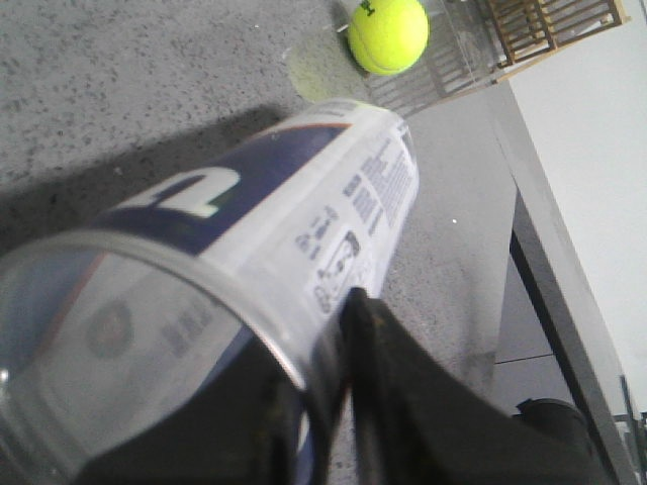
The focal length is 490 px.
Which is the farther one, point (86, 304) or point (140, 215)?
point (86, 304)

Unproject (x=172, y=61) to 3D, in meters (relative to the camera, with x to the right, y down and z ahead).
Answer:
(-0.068, -0.071, 0.224)

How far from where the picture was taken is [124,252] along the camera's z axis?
0.088m

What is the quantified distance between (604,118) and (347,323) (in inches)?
55.00

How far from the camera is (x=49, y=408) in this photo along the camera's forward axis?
12.4 cm

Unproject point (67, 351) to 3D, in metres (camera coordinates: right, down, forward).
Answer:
(-0.065, 0.033, 0.127)

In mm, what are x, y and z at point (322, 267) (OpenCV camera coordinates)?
(0, 11, 113)

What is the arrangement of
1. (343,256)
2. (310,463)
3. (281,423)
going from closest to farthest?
(281,423), (310,463), (343,256)

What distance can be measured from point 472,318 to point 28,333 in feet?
1.372

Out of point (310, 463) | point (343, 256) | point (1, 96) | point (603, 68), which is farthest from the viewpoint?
point (603, 68)

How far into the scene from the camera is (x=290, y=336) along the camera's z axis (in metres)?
0.091

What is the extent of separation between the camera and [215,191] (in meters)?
0.111

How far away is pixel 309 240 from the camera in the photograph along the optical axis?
4.48 inches

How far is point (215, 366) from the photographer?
0.469ft

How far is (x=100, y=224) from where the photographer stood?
3.71 inches

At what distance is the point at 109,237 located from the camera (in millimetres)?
90

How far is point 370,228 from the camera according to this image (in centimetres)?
14.2

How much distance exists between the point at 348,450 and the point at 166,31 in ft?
0.711

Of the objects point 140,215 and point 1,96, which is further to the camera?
point 1,96

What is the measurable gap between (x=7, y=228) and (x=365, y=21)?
315mm

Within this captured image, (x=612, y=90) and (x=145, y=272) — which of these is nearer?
(x=145, y=272)

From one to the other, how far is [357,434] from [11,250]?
109mm

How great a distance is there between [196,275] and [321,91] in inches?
11.06
